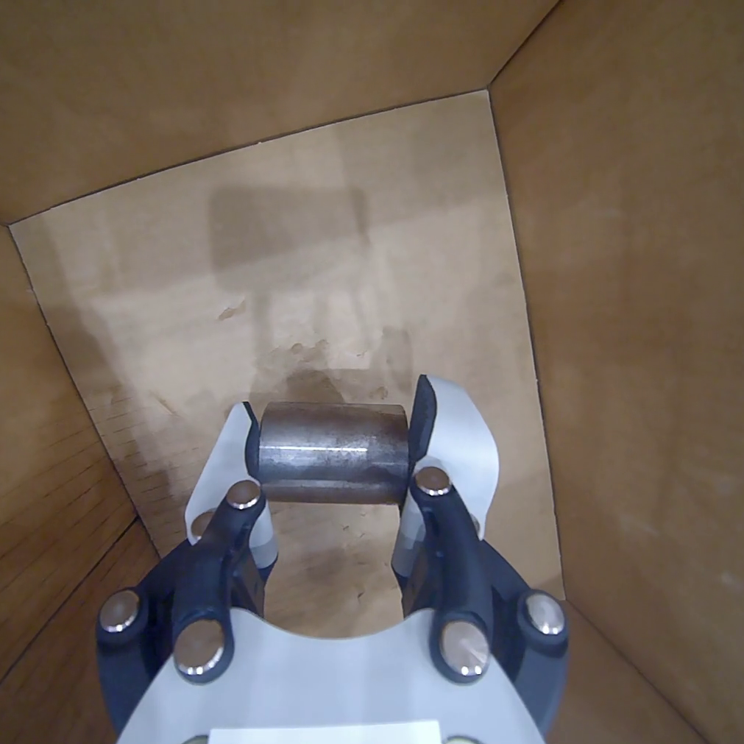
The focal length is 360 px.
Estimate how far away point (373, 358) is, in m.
0.18
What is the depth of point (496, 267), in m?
0.17
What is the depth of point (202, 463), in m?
0.18
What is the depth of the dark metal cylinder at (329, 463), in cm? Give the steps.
True size ≈ 3.2 cm
Edge pixels: (329, 503), (331, 404)
Size in the image = √((331 - 329)² + (503 - 404)²) = 99 px
Depth = focal length × true size / size in the image = 360 × 3.2 / 99 = 11.6 cm
